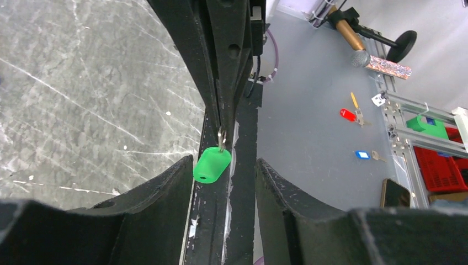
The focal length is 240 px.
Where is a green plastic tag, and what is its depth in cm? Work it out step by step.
Pixel: (215, 159)
Edge pixels: (200, 157), (222, 172)
Size in the image = sqrt((222 - 200)**2 + (172 - 157)**2) = 27 px
Real size ~ 2.1 cm
Depth = focal length * real size / size in the image = 240 * 2.1 / 27 = 18.7 cm
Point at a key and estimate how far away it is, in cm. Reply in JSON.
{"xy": [376, 157], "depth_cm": 60.3}
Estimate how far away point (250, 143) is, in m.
0.507
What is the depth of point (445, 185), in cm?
163.7
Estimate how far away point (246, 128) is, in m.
0.519
